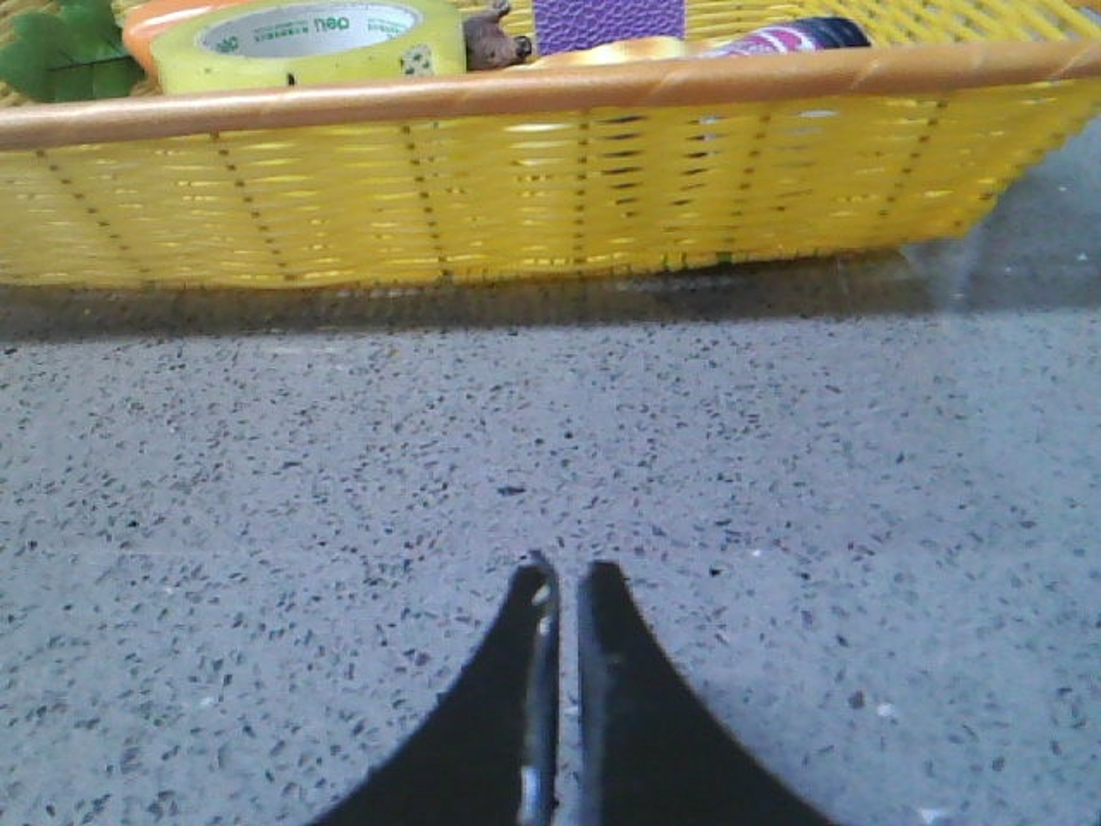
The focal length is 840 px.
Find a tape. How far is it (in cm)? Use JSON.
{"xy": [265, 42], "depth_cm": 34.1}
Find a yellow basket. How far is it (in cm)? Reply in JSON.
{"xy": [671, 164], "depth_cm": 20.7}
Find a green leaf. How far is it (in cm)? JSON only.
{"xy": [66, 55], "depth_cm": 37.6}
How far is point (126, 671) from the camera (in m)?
0.161
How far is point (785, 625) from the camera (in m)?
0.160
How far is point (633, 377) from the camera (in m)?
0.222
